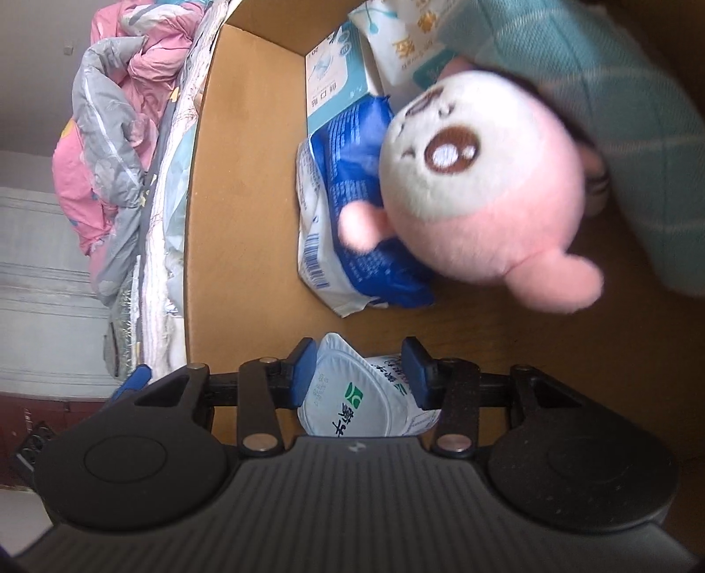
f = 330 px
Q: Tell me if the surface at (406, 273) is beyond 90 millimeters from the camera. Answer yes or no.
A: Yes.
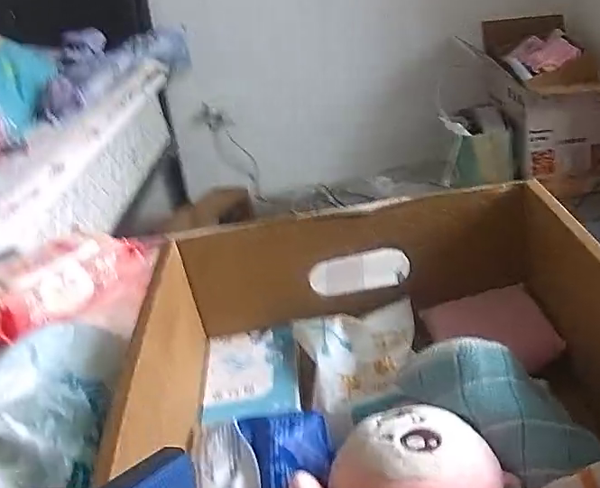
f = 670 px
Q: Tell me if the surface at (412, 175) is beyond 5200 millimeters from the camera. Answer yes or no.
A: No.
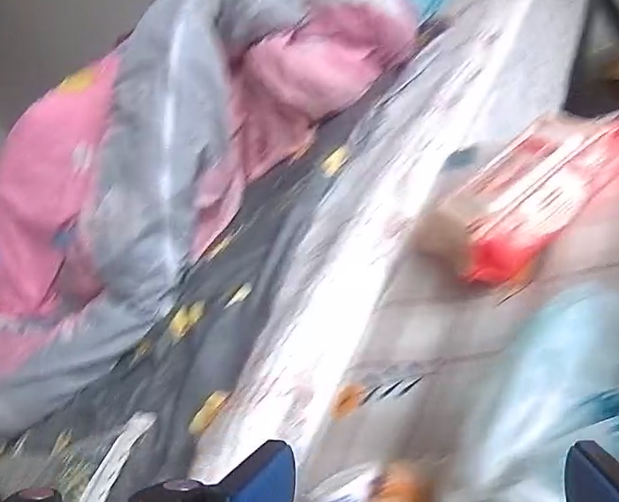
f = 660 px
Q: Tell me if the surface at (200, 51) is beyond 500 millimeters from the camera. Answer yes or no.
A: Yes.
